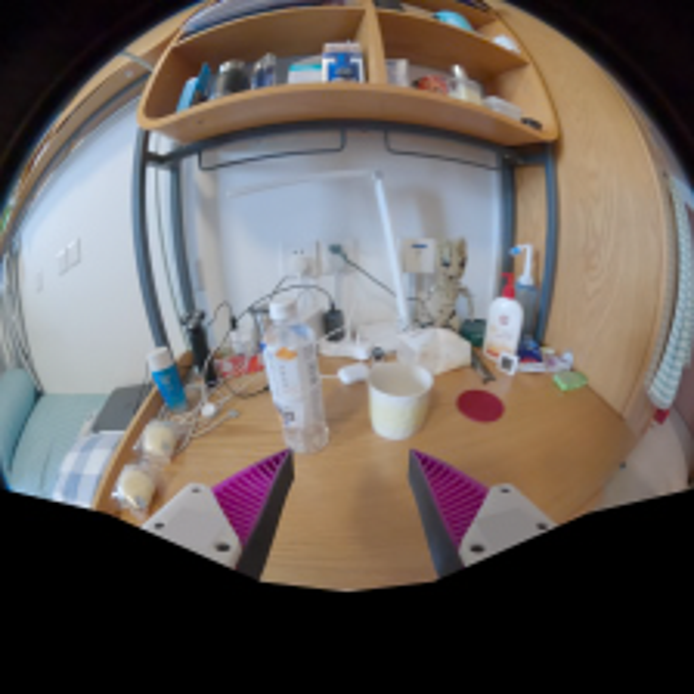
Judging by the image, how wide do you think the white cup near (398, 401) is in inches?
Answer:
3.4 inches
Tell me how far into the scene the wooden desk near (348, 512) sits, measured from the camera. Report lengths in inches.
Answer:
11.5 inches
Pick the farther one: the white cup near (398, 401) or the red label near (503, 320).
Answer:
the red label
